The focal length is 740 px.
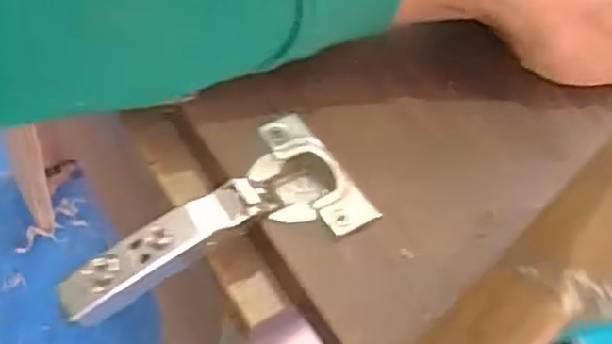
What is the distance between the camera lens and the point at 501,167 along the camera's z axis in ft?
1.048

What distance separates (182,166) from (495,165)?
136mm

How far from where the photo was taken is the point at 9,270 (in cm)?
94.6

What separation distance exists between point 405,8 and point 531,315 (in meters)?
0.143

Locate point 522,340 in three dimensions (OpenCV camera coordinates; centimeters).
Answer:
(6.7, 5.2, 23.2)

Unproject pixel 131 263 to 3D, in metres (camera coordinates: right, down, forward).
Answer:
(-0.063, 0.033, 0.266)

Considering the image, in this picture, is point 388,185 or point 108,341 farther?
point 108,341

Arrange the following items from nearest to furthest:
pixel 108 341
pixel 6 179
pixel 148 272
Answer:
1. pixel 148 272
2. pixel 108 341
3. pixel 6 179

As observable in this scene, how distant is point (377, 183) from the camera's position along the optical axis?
30.6cm

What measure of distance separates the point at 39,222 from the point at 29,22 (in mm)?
762

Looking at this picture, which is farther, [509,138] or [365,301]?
[509,138]

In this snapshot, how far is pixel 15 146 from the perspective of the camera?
0.998 m

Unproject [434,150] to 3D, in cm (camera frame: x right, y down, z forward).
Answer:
(5.5, -0.9, 32.0)

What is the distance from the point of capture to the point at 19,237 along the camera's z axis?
3.203 ft

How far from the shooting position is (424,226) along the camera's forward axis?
29.7 cm

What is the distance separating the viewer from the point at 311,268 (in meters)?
0.281

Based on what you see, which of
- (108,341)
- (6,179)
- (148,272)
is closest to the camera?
(148,272)

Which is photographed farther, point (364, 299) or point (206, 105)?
point (206, 105)

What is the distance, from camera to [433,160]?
317mm

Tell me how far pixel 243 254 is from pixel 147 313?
67.6 centimetres

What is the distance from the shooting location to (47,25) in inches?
10.65

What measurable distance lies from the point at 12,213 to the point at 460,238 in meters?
0.848

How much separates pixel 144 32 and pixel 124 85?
2.5cm
